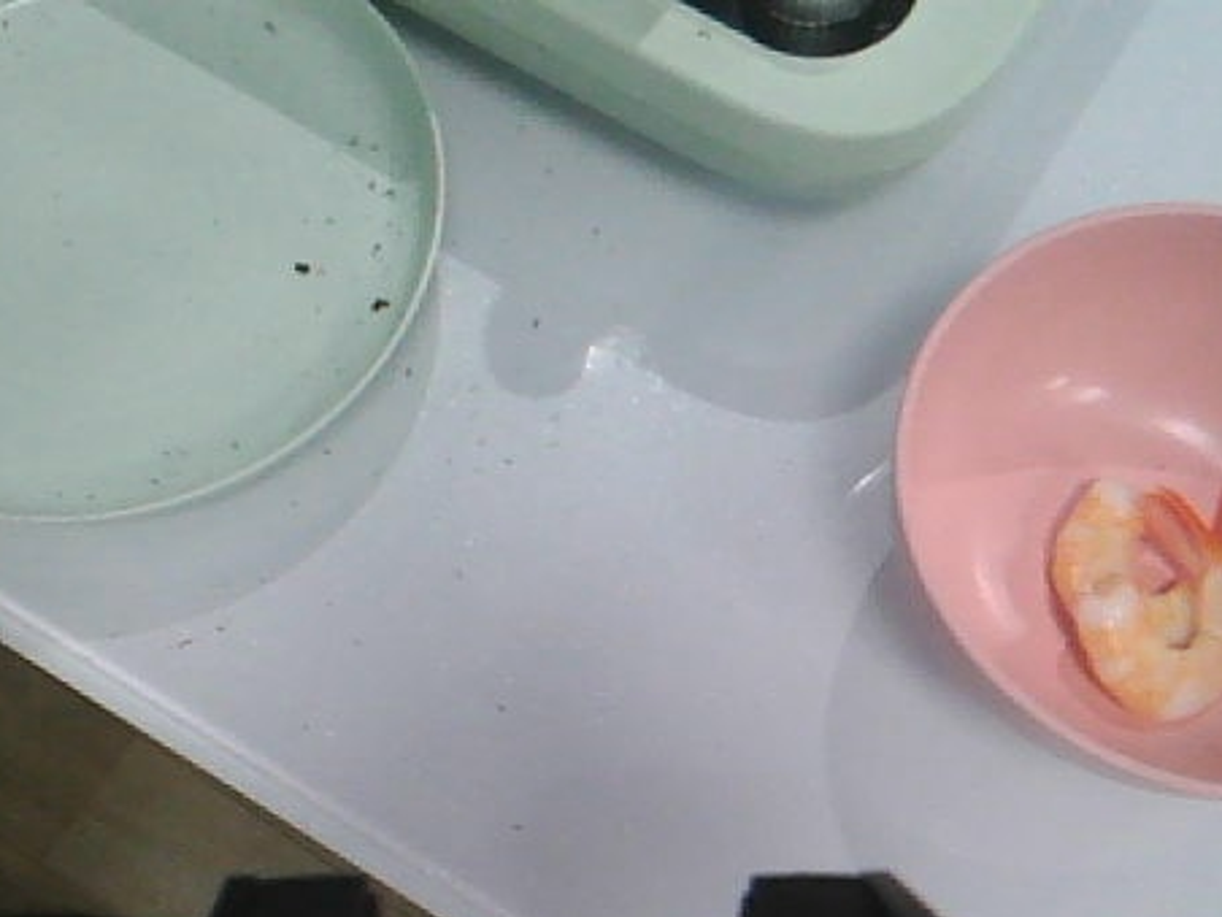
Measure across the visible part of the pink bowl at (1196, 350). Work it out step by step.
Physical span ~ 12.7 cm
Edge pixels: (1150, 209), (1150, 777)
Span in the image = 777 - 209 = 568 px
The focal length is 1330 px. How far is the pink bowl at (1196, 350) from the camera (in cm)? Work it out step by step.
Distance from the camera = focal length * physical span / span in the image = 1330 * 12.7 / 568 = 29.7 cm
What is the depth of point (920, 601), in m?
0.28
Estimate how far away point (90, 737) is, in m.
1.14
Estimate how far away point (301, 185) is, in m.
0.37
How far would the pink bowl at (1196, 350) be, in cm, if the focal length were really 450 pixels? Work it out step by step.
Distance from the camera = focal length * physical span / span in the image = 450 * 12.7 / 568 = 10.1 cm
